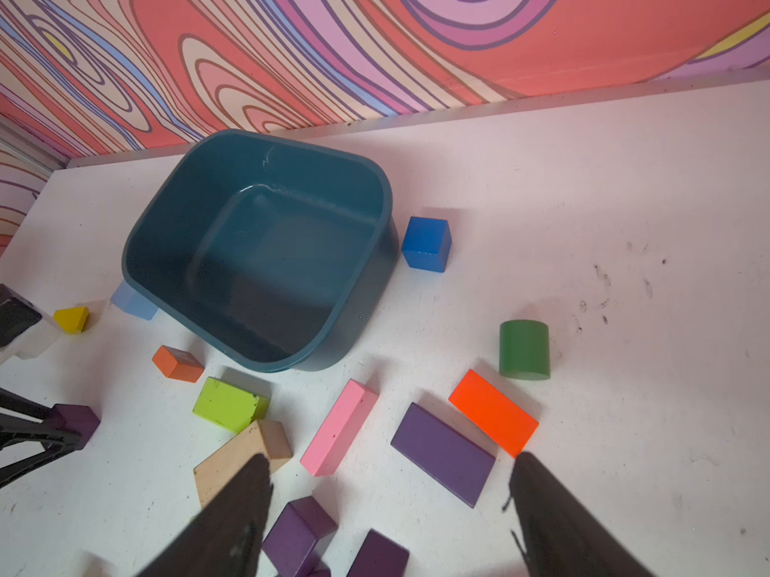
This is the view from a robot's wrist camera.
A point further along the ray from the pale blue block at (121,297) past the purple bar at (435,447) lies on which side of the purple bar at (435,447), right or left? Right.
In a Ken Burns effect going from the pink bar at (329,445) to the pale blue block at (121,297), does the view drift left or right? Left.
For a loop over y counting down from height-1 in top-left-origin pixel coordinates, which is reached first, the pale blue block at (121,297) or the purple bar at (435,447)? The purple bar.
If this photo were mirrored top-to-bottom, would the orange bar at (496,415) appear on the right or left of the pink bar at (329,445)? Right.
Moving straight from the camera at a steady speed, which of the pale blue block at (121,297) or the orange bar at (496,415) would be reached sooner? The orange bar.
